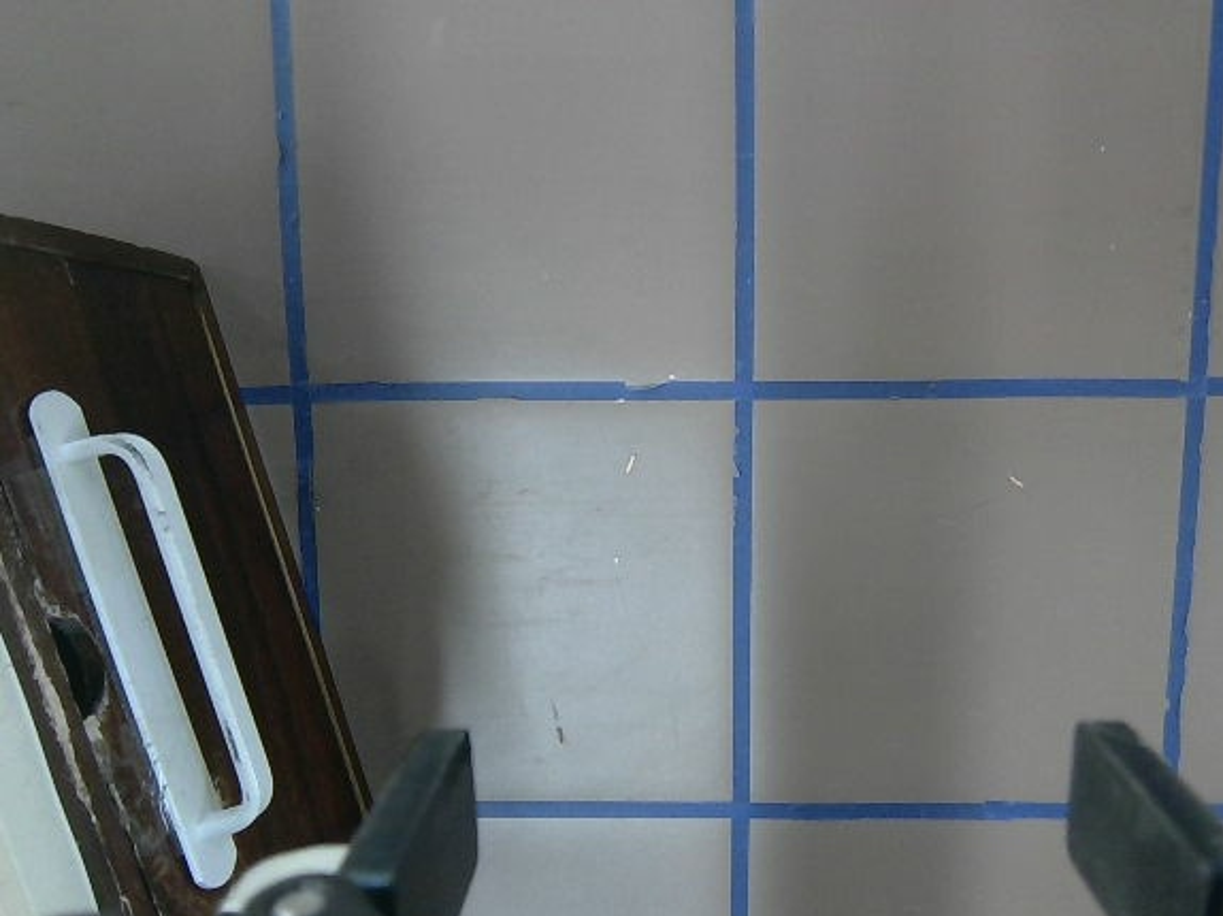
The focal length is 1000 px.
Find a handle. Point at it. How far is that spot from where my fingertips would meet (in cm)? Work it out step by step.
Where the fingertips would meet: pixel (770, 749), depth ≈ 15.9 cm
Handle: pixel (205, 825), depth ≈ 39.1 cm
Ahead = object depth − fingertip depth = 39.1 − 15.9 = 23.2 cm
Right of the fingertips ≈ -20.5 cm
Down from the fingertips ≈ 8.7 cm
Total distance = √(ahead² + right² + down²) = √(23.2² + (-20.5)² + 8.7²) = 32.2 cm
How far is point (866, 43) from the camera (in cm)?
49.8
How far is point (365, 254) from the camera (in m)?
0.52
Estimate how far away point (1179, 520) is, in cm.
52.8
